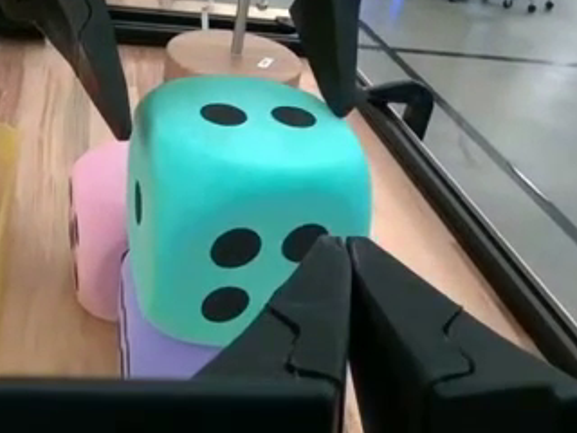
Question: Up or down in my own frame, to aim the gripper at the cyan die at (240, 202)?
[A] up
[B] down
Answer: B

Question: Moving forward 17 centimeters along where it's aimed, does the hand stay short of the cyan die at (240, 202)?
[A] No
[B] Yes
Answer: A

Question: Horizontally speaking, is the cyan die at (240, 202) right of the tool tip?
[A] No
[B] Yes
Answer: A

